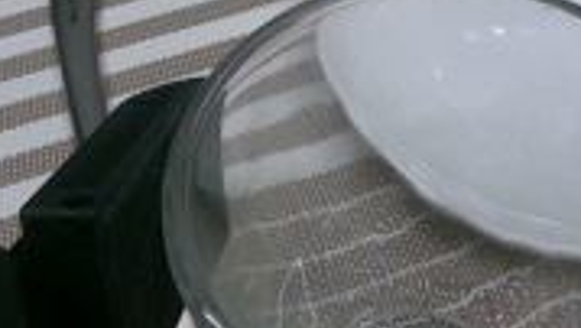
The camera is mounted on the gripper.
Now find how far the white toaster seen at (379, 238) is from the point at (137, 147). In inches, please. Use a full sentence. This image doesn't seem to have a white toaster in it.
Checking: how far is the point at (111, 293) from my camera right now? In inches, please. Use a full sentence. The distance from the camera to the point at (111, 293) is 3.0 inches.
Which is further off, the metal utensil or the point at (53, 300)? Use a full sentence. Comparing how far the metal utensil and the point at (53, 300) are from the camera, the farther is the metal utensil.
